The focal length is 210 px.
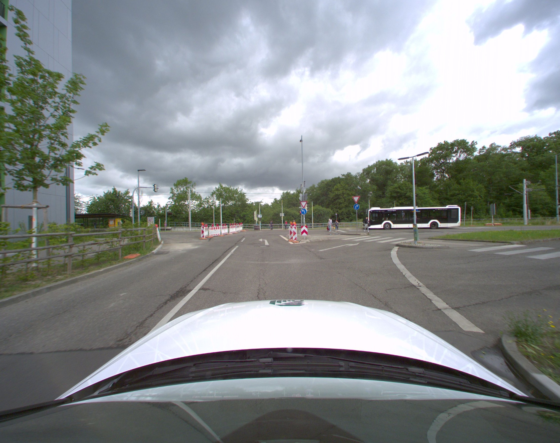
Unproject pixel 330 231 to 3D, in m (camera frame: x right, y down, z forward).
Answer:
(5.92, 1.47, 26.43)

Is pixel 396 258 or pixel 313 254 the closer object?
pixel 396 258

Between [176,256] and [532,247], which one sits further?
[532,247]

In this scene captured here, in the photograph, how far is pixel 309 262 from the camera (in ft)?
26.0

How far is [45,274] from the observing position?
552 cm

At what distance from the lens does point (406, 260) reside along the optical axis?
8.18 meters

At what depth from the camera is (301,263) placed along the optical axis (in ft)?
25.6

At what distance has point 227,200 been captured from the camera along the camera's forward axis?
2203 inches

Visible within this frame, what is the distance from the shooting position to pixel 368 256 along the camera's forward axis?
29.8ft

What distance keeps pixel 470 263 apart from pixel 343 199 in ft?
211

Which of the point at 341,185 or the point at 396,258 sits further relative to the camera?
the point at 341,185

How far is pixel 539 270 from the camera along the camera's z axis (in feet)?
21.5

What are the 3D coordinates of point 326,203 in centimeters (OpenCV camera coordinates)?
(1581, -618, 7728)

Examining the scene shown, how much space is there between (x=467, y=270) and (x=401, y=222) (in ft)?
77.9

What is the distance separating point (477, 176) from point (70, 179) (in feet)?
269

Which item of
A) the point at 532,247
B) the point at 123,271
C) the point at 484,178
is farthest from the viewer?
the point at 484,178

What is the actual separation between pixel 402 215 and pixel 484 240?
1764 cm

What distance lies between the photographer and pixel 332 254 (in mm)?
9863

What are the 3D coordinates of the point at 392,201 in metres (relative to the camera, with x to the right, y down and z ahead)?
(27.24, -4.68, 52.72)

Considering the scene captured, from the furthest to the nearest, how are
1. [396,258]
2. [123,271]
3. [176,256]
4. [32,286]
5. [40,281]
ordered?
1. [176,256]
2. [396,258]
3. [123,271]
4. [40,281]
5. [32,286]

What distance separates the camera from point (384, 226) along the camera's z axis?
93.1 ft

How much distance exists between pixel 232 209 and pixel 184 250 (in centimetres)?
3959

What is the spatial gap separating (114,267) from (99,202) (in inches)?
2331
